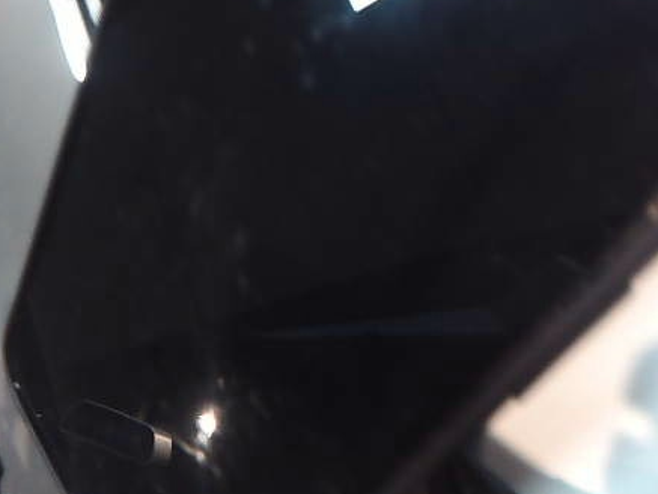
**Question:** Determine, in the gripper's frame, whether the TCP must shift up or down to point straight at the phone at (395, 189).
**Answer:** Up.

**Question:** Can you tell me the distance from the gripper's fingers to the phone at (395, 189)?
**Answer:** 0.046 m.

